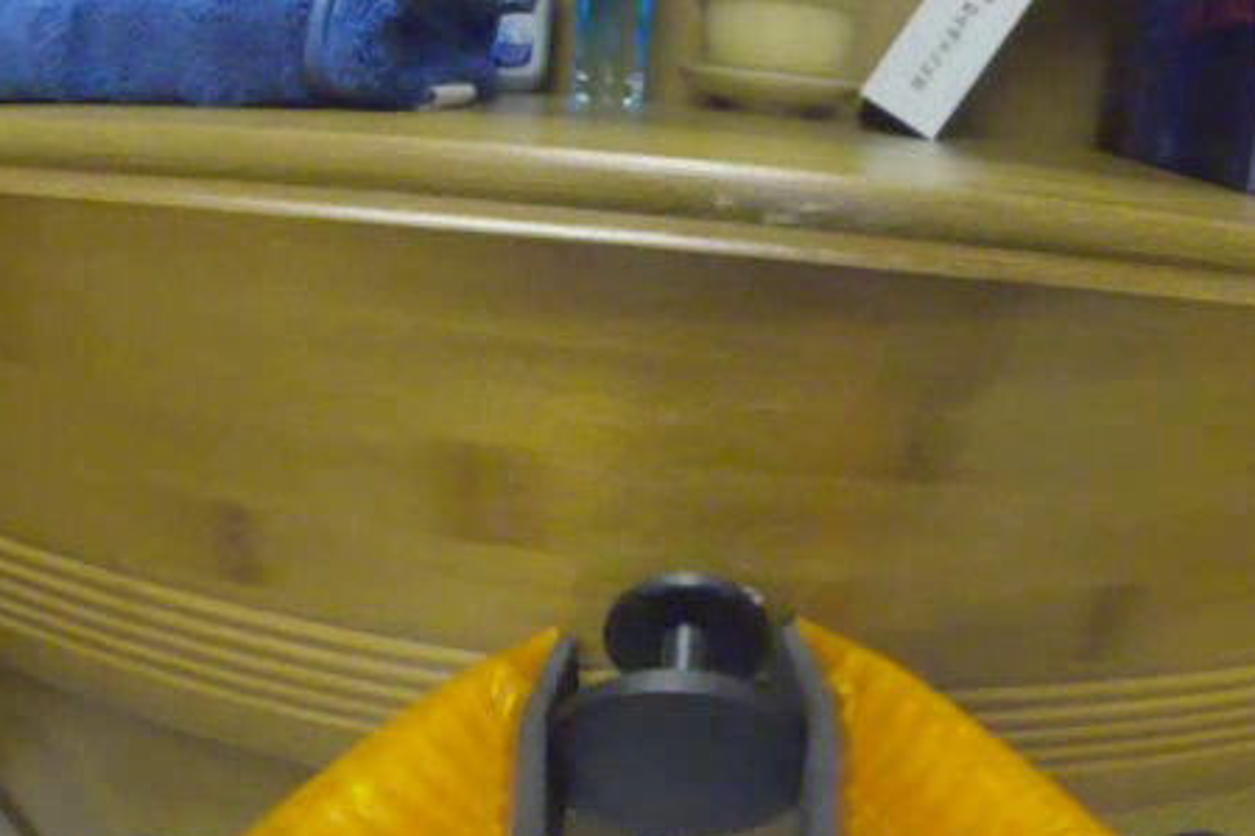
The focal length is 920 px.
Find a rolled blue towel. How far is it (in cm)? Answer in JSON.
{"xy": [208, 12], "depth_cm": 19.8}
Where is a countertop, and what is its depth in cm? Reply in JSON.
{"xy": [719, 160], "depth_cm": 14.9}
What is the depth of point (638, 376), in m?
0.145
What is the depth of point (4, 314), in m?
0.152
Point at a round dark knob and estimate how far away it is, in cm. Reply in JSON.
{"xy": [683, 728], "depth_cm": 11.2}
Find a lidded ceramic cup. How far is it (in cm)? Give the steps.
Location: (775, 29)
Endpoints: (697, 33), (851, 33)
Span in pixels = 851 - 697 = 154 px
Real span ≈ 6.5 cm
Distance from the camera = focal length * real span / span in pixels = 920 * 6.5 / 154 = 38.8 cm
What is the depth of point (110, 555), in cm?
16.4
